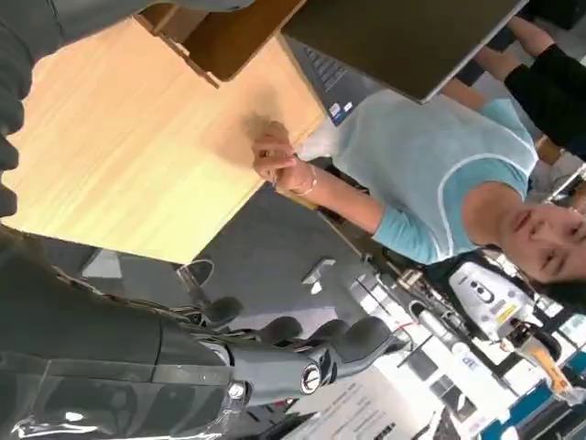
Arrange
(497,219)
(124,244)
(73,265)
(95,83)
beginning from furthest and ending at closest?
(73,265), (497,219), (124,244), (95,83)

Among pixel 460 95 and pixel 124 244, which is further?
pixel 460 95

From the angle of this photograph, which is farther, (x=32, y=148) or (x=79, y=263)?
(x=79, y=263)

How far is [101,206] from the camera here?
47.7cm

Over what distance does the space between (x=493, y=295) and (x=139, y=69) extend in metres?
1.987

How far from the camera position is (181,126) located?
18.61 inches

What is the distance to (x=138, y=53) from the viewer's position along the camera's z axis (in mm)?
376

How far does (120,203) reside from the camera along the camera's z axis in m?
0.494

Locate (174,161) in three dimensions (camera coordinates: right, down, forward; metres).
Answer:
(-0.152, -0.075, 0.505)

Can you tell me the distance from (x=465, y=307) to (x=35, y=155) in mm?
2046

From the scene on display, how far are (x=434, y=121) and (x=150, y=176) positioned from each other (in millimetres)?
631

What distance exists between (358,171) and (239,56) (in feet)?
2.418

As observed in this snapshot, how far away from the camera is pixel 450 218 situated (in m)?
0.838

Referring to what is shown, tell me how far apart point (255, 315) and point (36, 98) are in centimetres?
336.4

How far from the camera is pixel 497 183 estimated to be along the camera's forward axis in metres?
0.816

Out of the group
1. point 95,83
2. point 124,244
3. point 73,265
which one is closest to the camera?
point 95,83

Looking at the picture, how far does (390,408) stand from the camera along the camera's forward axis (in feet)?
22.726

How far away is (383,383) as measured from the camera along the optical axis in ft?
23.204

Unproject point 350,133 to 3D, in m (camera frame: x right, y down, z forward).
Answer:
(0.141, -0.214, 0.983)

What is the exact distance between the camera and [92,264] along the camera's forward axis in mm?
1590

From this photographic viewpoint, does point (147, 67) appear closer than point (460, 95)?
Yes

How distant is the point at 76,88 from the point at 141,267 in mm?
1284

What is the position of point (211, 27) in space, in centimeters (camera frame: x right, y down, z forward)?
(-6.5, -15.2, 31.0)
